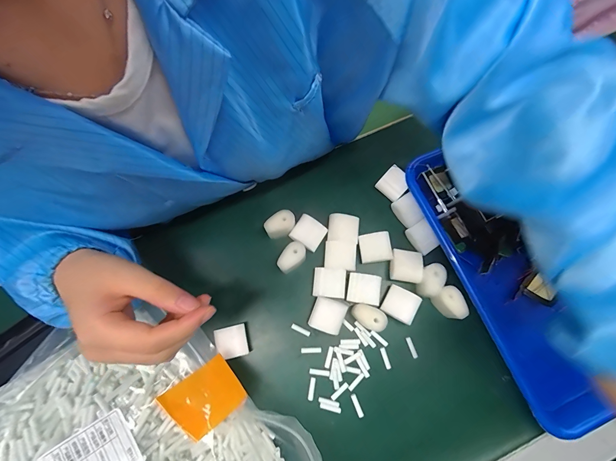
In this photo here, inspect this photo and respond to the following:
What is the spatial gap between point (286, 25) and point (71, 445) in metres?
0.351

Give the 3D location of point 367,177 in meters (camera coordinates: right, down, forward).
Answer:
(0.078, -0.070, 0.392)

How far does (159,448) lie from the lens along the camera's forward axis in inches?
10.88

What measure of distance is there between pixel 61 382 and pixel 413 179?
42.4 centimetres

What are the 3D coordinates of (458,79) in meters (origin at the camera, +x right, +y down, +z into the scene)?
(0.101, -0.102, 0.200)

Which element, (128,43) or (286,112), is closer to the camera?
(128,43)

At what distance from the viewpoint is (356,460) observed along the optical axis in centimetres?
31.0

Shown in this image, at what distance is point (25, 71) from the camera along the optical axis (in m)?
0.145

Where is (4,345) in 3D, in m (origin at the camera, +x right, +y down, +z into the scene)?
(-0.329, 0.125, 0.324)

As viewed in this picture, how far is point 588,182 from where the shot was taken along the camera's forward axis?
184 mm

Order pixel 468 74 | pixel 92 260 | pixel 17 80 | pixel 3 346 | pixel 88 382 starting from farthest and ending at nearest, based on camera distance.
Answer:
1. pixel 3 346
2. pixel 88 382
3. pixel 92 260
4. pixel 468 74
5. pixel 17 80

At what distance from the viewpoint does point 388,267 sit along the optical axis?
359mm

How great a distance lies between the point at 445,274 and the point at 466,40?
0.742ft

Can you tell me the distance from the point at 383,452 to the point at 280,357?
14.3 cm

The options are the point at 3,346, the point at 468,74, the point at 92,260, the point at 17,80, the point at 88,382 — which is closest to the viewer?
the point at 17,80

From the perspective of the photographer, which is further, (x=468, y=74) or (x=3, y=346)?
(x=3, y=346)

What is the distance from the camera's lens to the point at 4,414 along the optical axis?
0.270 meters

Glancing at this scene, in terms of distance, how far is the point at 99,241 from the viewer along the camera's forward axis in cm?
26.5

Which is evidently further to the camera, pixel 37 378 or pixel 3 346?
pixel 3 346

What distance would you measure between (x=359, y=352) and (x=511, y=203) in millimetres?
214

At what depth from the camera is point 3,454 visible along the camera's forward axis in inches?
9.83

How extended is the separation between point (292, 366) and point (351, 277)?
0.392ft

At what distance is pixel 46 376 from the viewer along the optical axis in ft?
0.967
